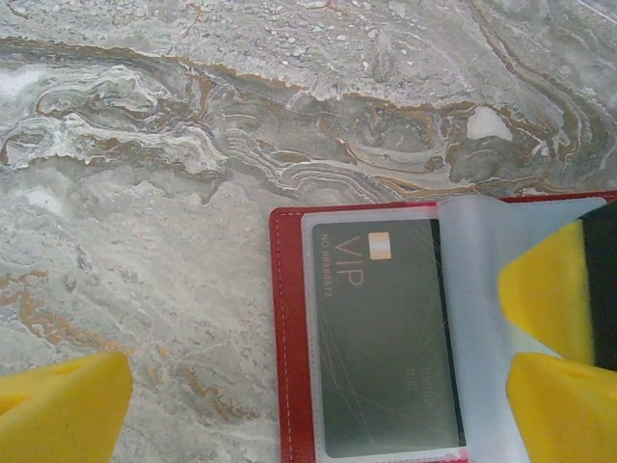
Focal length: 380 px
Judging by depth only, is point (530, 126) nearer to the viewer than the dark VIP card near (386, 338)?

Nope.

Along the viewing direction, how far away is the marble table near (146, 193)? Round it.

0.16m.

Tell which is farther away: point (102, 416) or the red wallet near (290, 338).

The red wallet near (290, 338).

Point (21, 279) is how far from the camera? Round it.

0.15m.

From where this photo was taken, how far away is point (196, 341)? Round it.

0.15m.

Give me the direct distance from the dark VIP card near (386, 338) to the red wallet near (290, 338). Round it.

0.04m.

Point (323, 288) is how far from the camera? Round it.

0.15m.

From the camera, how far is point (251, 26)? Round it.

0.19m.

